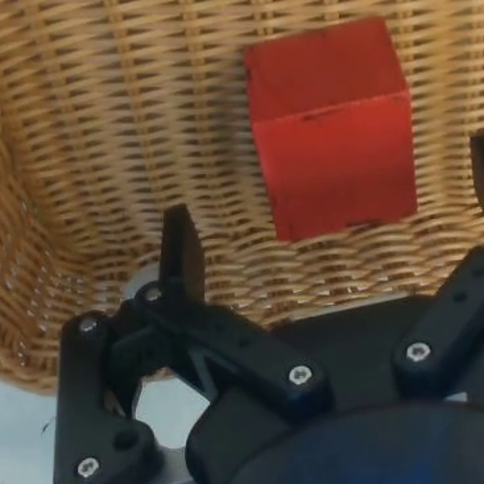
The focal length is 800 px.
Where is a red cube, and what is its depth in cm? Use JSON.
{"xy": [329, 92], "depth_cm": 25.2}
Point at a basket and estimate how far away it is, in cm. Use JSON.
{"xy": [24, 112], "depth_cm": 30.0}
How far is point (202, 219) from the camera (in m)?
0.34
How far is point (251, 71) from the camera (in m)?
0.27
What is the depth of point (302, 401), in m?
0.14
